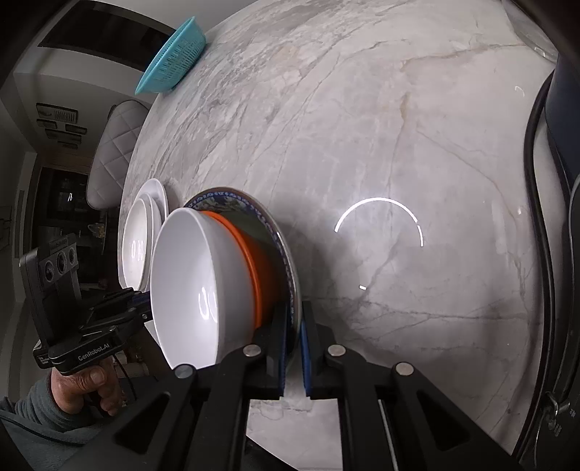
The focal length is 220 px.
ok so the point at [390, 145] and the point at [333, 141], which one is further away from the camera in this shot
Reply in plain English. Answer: The point at [333, 141], I'd say.
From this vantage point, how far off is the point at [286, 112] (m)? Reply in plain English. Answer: Approximately 0.177 m.
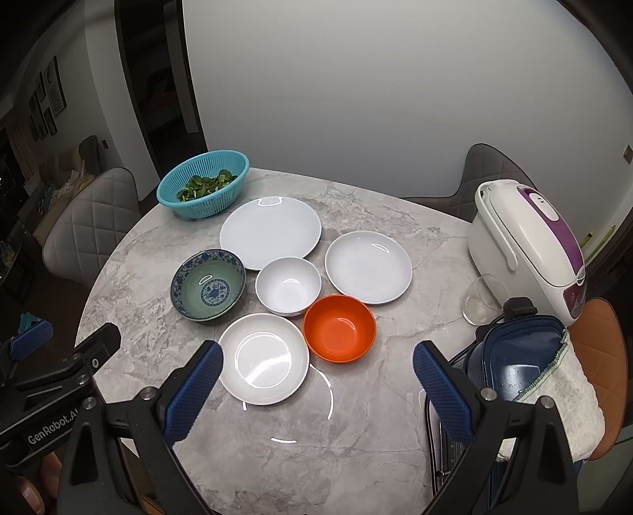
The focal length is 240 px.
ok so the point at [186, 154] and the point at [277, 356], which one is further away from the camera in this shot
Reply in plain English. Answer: The point at [186, 154], I'd say.
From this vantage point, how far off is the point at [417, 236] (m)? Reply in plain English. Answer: Approximately 0.531 m.
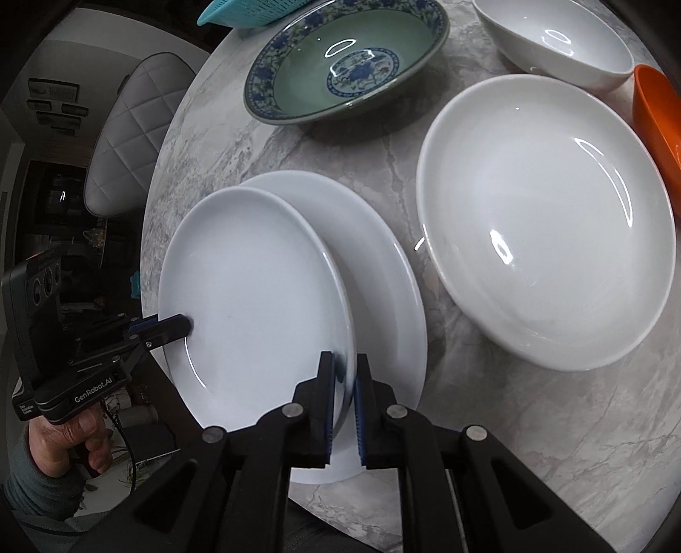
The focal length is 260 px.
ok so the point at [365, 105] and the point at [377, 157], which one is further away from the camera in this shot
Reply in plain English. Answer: The point at [377, 157], I'd say.
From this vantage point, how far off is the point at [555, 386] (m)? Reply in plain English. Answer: Approximately 0.099 m.
